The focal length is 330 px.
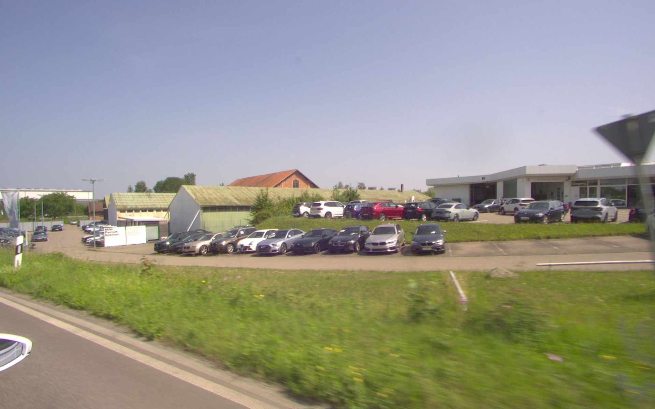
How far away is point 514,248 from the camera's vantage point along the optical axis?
17.5 metres

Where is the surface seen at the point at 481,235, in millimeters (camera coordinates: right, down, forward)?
(9747, 1531, 21264)

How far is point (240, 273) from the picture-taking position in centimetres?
1412

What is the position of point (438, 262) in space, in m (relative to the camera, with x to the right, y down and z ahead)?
(5.03, 2.27, 15.29)

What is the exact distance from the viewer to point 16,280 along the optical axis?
7.11 m

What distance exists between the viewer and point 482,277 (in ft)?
35.1

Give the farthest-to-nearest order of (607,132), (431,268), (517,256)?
(517,256) > (431,268) > (607,132)

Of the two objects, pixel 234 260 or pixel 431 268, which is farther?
pixel 234 260

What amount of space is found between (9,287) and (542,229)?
24.2m

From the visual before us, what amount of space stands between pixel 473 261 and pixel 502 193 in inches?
1661

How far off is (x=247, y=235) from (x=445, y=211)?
15158mm

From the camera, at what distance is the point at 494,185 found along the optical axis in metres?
61.4

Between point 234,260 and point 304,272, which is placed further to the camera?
point 234,260

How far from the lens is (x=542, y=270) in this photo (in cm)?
1064

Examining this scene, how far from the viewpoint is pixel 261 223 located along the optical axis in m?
33.2

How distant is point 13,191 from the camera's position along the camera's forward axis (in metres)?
31.9

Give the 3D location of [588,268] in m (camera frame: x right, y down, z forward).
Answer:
(9.11, 1.94, 11.68)

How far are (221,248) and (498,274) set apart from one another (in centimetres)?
1924

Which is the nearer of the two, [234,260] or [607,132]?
[607,132]

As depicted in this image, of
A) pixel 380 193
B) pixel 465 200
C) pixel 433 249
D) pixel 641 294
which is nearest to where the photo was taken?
pixel 641 294

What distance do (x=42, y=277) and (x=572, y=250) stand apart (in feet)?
64.9

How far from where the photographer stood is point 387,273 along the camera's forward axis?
12774 millimetres

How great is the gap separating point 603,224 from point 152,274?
24.2 m
